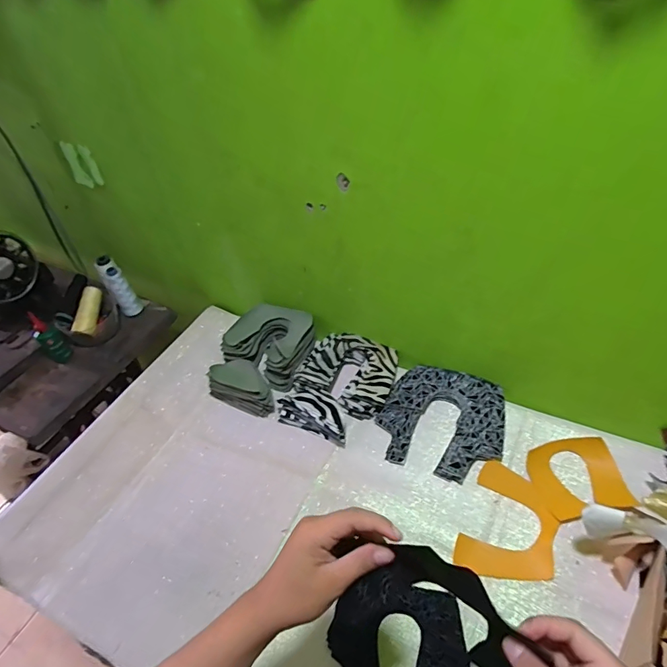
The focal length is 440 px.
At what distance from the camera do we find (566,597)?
52.7 centimetres

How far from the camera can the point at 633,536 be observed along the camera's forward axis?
491mm

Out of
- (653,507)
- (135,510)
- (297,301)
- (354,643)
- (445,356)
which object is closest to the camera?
(354,643)

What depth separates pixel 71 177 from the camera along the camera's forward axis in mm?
972

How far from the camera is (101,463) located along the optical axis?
2.393 feet

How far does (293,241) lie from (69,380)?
55.4 cm

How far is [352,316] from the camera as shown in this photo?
0.82m

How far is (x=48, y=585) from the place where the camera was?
606 mm

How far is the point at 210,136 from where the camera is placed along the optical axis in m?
0.75

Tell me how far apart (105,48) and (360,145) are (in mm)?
462

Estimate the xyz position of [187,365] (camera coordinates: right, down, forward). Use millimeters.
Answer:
(-292, 69, 882)

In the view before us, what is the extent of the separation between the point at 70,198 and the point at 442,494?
103.7 centimetres

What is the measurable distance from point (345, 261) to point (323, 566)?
0.50 metres

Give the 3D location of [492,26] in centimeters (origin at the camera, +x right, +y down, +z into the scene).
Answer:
(15.3, -29.2, 46.5)

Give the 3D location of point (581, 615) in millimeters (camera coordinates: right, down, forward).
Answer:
(303, 346, 509)

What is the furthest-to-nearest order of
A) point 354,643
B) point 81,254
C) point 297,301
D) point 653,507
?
point 81,254 → point 297,301 → point 653,507 → point 354,643

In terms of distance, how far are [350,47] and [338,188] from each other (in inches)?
6.56

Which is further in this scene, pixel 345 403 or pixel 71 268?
pixel 71 268

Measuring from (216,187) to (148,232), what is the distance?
0.909 feet

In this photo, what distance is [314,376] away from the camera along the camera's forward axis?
2.575ft

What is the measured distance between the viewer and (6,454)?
1505mm

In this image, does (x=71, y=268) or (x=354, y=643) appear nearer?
(x=354, y=643)

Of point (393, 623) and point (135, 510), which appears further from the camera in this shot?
point (135, 510)
